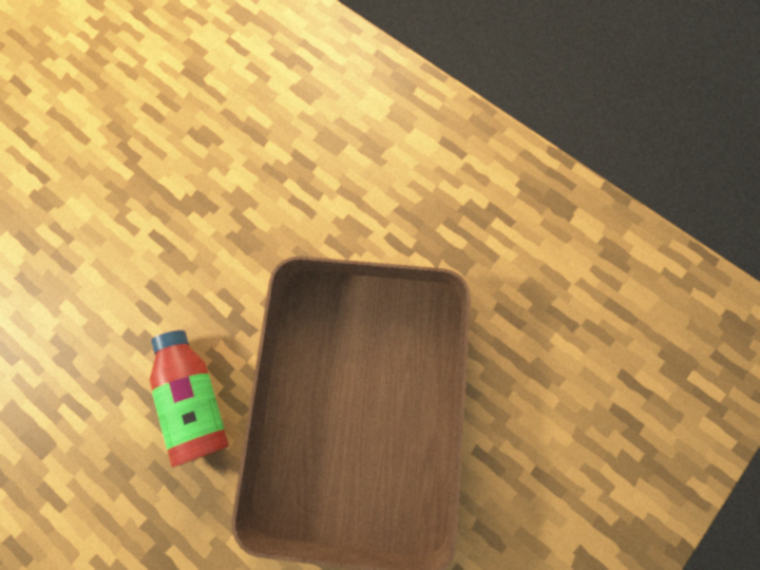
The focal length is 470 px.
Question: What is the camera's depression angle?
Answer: approximately 77°

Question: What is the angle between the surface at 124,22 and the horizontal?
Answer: approximately 0°

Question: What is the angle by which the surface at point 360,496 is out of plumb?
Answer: approximately 90°

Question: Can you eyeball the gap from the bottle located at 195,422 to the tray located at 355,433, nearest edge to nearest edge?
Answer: approximately 2.0cm

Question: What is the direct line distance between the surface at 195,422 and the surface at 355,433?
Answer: approximately 13.6cm

